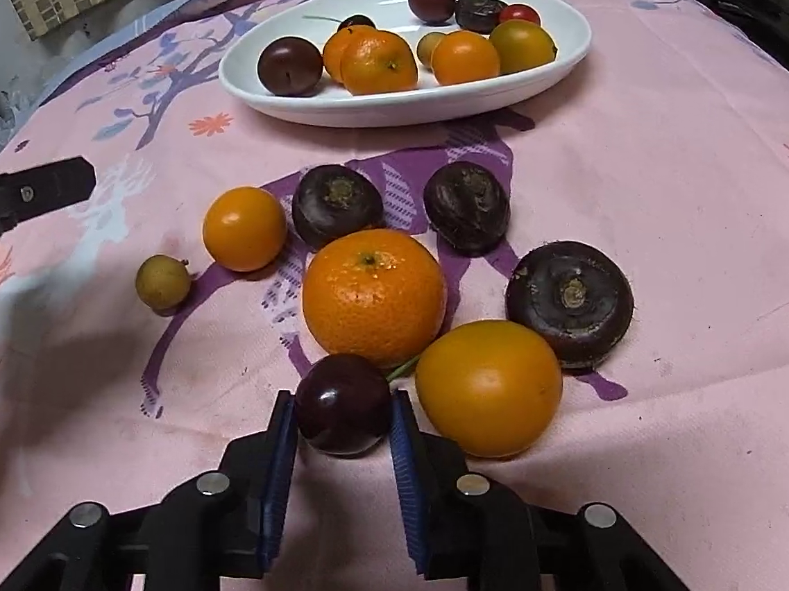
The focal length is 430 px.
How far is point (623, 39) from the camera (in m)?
0.23
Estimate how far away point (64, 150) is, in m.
0.34
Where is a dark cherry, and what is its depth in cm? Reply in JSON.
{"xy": [343, 401], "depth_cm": 11.0}
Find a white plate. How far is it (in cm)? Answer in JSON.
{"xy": [332, 107], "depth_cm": 18.5}
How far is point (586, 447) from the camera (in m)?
0.10
